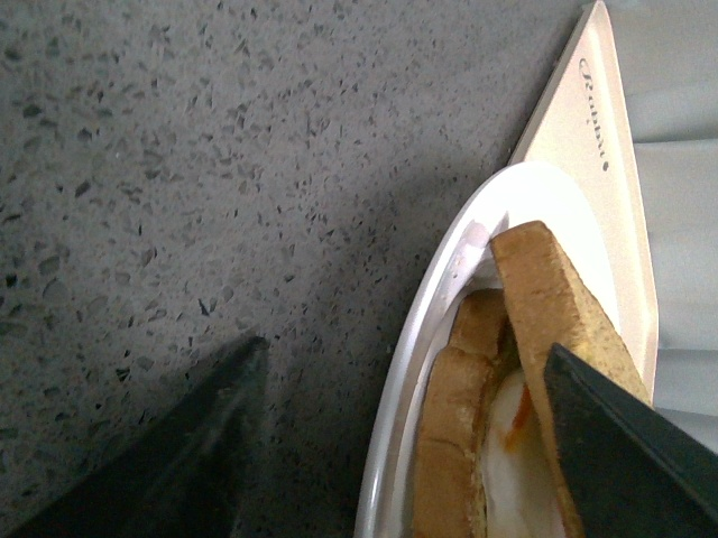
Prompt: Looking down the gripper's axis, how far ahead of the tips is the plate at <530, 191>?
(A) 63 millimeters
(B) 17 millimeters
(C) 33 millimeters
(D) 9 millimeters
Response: A

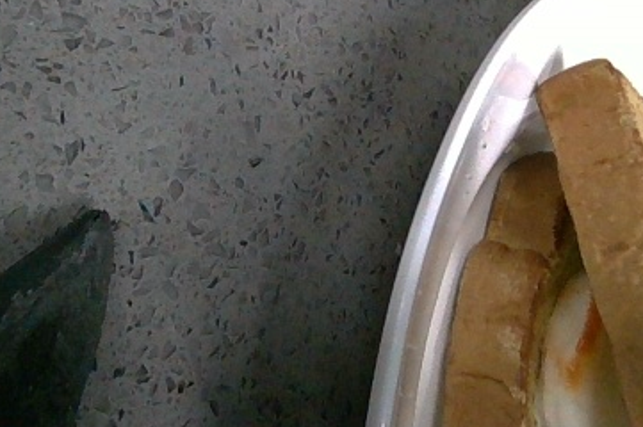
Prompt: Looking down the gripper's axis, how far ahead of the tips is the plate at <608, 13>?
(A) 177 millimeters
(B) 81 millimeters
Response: B

